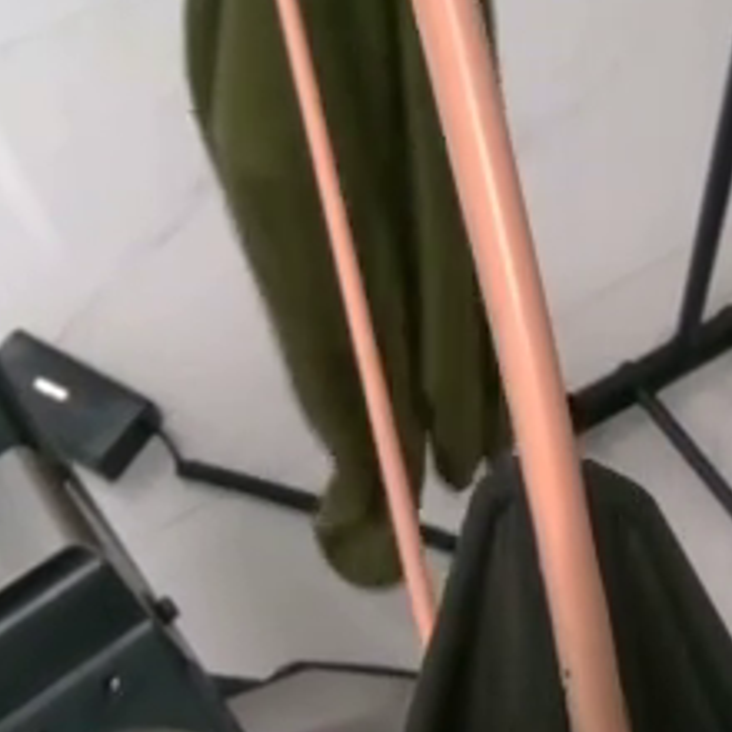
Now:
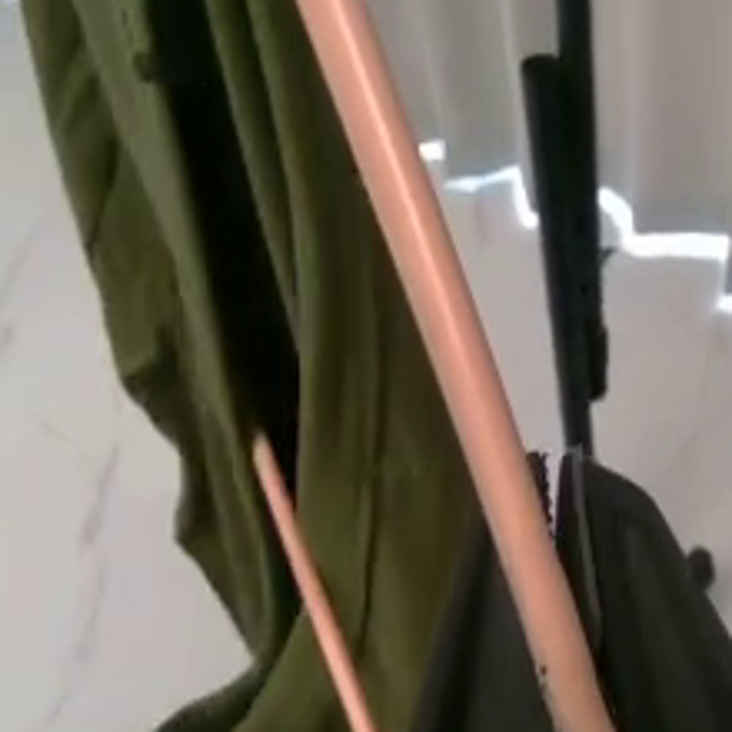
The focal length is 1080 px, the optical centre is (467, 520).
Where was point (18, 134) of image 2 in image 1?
out of view
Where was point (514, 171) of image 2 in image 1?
out of view
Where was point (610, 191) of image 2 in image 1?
out of view
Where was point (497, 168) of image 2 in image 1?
out of view
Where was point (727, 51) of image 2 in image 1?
out of view
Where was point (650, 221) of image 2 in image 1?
out of view
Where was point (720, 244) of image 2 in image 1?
out of view
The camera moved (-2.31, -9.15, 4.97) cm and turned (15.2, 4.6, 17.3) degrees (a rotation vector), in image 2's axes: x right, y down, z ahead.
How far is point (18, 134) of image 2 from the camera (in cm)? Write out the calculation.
Same point in image 1: out of view, so can't triangulate
Estimated depth ~ 211.8 cm
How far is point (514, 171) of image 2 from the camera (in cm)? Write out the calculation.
Same point in image 1: out of view, so can't triangulate
Estimated depth ~ 178.7 cm
